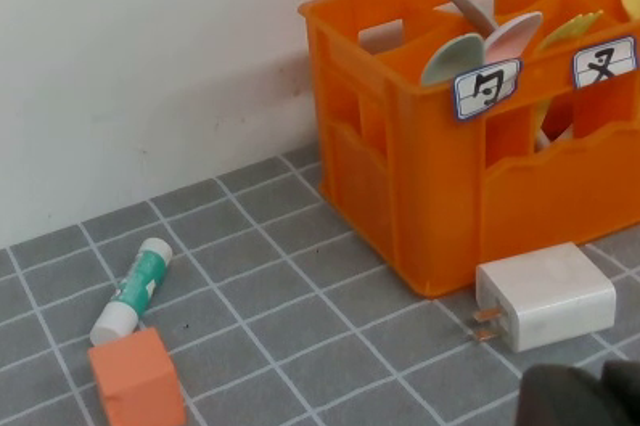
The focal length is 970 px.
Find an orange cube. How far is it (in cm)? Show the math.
Pixel: (135, 373)
Opposite edges: (102, 399), (176, 373)
Span in pixels = sqrt((176 - 102)**2 + (399 - 373)**2) = 78 px
Physical span ~ 3.7 cm
Depth = focal length * physical span / span in pixels = 970 * 3.7 / 78 = 46.0 cm
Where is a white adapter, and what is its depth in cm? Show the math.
Pixel: (545, 296)
Opposite edges: (477, 314), (607, 280)
Span in pixels = sqrt((607 - 477)**2 + (314 - 280)**2) = 134 px
Physical span ~ 6.6 cm
Depth = focal length * physical span / span in pixels = 970 * 6.6 / 134 = 47.8 cm
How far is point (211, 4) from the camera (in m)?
0.618
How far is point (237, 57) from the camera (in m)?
0.643
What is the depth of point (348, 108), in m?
0.573
